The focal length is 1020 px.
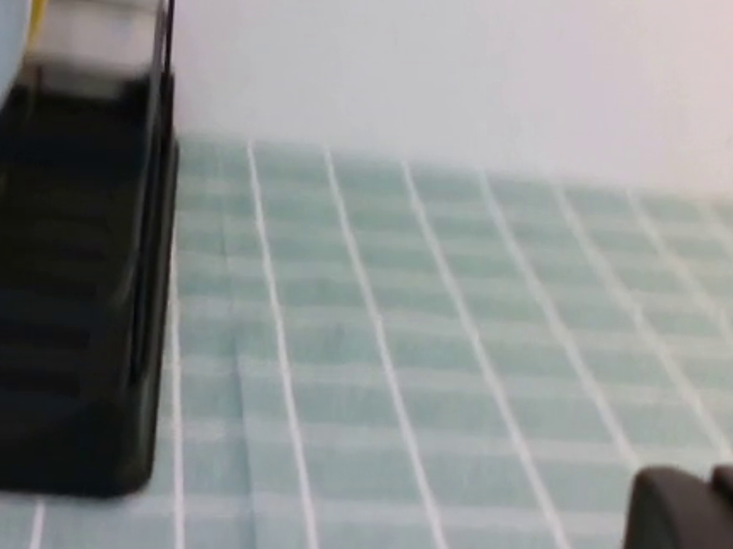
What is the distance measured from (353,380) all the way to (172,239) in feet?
0.441

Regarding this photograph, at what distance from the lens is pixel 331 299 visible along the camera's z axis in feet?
1.721

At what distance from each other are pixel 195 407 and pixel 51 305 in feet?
0.267

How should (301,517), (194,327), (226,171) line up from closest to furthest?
(301,517), (194,327), (226,171)

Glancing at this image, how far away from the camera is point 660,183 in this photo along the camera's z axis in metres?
0.710

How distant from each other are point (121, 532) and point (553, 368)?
0.781 ft

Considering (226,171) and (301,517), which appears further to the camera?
(226,171)

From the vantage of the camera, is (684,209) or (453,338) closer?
(453,338)

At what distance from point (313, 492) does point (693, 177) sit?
416 mm

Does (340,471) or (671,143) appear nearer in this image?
(340,471)

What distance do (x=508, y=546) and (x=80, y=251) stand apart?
0.241m

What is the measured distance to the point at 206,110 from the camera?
637 millimetres

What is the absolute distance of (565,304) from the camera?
0.567 m

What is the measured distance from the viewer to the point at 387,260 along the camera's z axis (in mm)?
568

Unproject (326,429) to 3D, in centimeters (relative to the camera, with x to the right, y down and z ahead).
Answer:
(-1.7, 6.6, 43.8)

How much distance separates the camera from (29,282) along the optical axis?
0.460m

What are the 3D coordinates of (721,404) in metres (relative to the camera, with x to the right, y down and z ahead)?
(0.172, 0.063, 0.520)

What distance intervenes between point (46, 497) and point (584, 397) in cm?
25.6

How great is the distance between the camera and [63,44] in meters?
0.609

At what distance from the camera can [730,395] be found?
0.527 meters

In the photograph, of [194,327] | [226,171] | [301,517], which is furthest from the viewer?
[226,171]

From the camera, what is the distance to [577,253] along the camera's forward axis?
617mm

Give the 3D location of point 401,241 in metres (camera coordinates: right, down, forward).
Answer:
(0.020, -0.019, 0.587)
